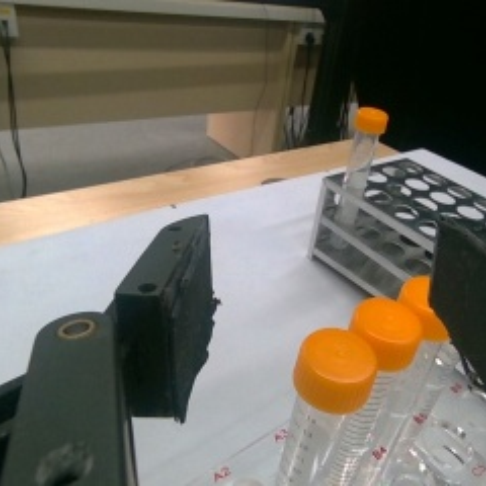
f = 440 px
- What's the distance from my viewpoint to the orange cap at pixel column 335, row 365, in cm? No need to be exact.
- 11 cm.
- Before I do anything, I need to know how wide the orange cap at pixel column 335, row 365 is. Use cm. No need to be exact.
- 2 cm.
